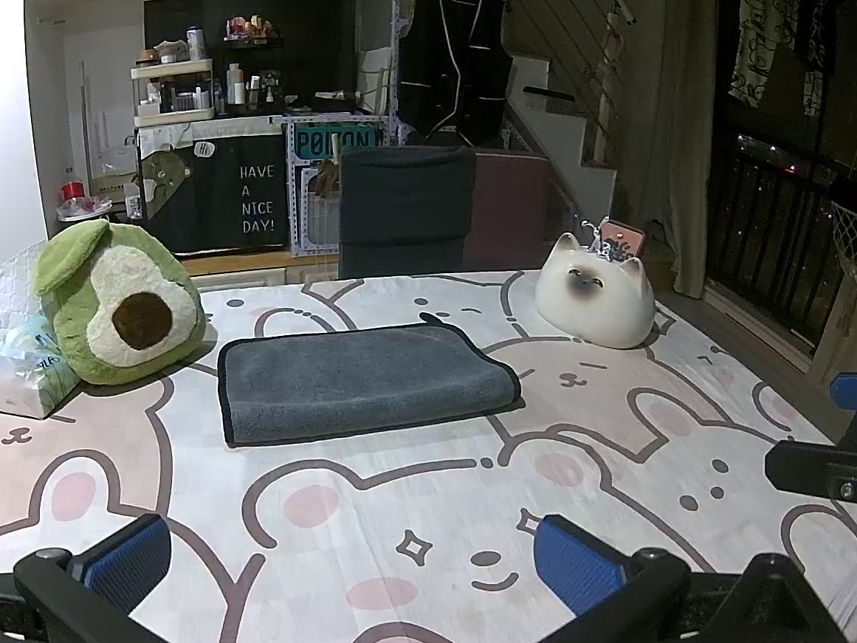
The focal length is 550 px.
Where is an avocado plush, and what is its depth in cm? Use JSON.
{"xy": [117, 313], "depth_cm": 55.2}
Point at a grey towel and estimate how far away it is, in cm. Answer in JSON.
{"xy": [365, 381], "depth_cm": 58.2}
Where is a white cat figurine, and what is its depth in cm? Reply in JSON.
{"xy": [597, 299], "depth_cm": 65.9}
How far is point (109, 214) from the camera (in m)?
2.146
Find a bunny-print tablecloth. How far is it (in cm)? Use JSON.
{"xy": [279, 517], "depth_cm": 43.6}
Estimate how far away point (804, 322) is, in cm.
211.7
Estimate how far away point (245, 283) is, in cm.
231.6
